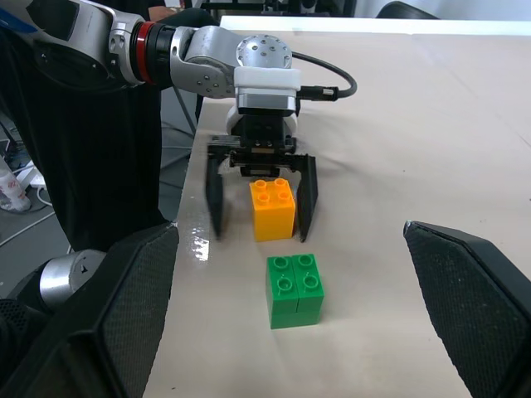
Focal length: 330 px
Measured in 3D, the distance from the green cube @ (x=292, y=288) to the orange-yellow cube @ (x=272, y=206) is 69 millimeters.
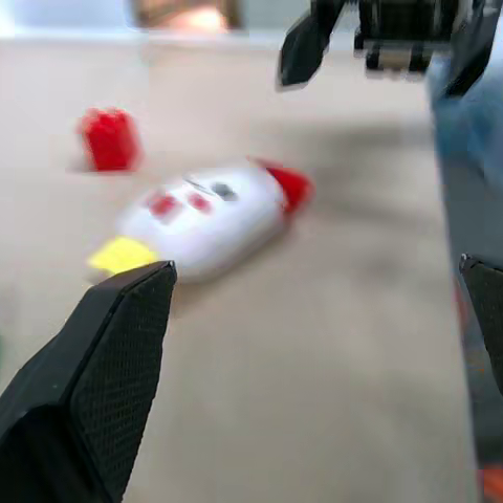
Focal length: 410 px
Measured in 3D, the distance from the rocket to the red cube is 145 millimeters.
